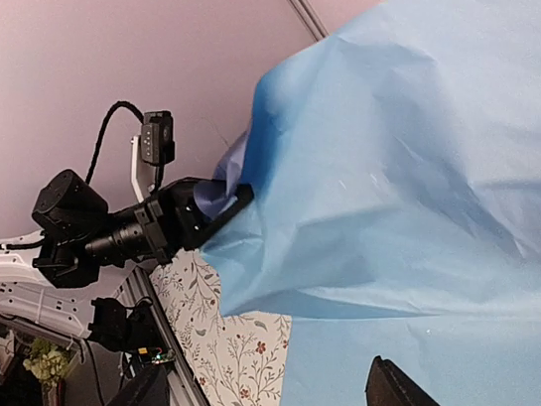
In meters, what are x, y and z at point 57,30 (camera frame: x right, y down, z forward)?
(-0.389, -0.319, 0.480)

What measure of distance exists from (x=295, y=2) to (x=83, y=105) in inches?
20.35

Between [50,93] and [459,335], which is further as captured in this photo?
[50,93]

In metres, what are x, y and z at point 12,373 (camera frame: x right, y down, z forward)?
(-1.060, 0.700, 0.983)

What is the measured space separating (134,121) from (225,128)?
8.37 inches

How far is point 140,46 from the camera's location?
583 millimetres

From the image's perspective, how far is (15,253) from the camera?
0.35m

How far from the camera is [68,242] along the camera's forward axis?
0.34 metres

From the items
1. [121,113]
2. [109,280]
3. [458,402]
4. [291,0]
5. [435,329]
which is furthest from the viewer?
[109,280]

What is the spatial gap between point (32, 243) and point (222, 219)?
0.870 feet

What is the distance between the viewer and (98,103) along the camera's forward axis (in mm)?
589

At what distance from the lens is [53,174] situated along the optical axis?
59.4cm

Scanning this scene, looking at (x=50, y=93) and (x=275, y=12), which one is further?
(x=275, y=12)

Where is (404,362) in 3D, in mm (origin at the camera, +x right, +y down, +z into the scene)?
(164, 193, 358)

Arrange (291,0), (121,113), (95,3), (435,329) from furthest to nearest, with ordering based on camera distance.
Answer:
(291,0)
(121,113)
(95,3)
(435,329)

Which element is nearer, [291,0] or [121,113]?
[121,113]

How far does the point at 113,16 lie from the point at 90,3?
53 mm

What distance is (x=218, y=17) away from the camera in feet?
2.09

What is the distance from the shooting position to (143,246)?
1.114 feet

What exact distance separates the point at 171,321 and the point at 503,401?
57.9cm

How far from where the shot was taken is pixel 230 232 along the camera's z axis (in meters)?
0.34

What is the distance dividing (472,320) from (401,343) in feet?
0.30

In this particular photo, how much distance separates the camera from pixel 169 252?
318mm
